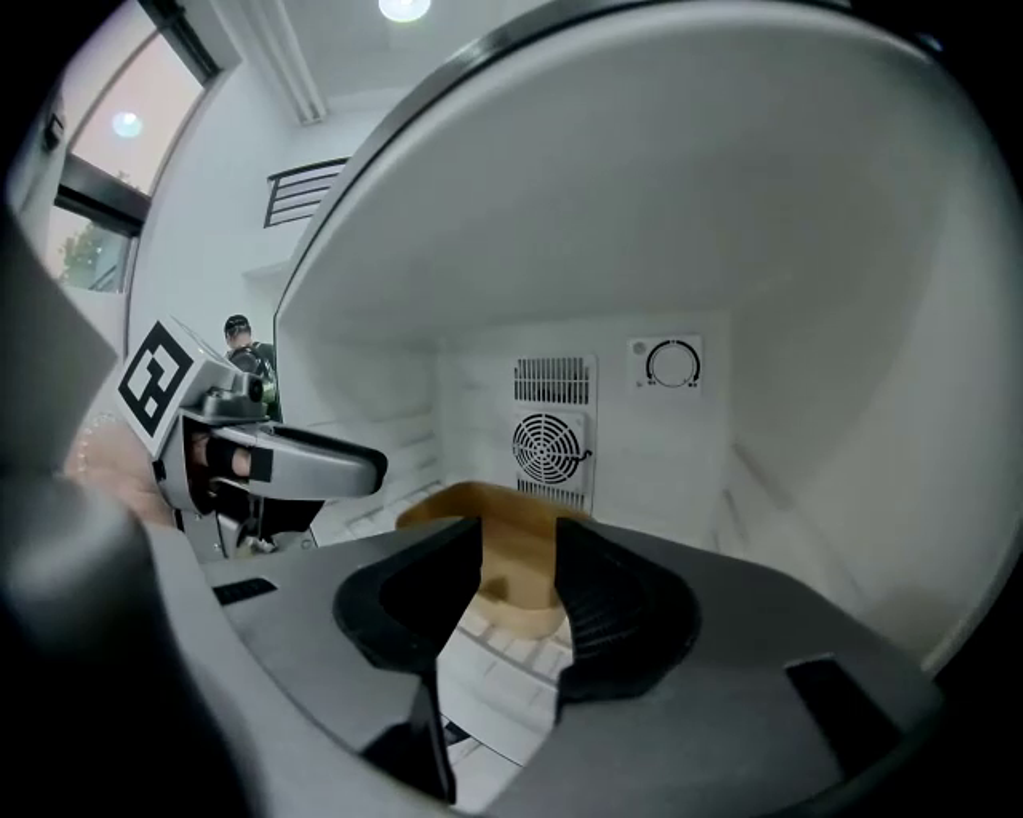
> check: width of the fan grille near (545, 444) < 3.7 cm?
Nope.
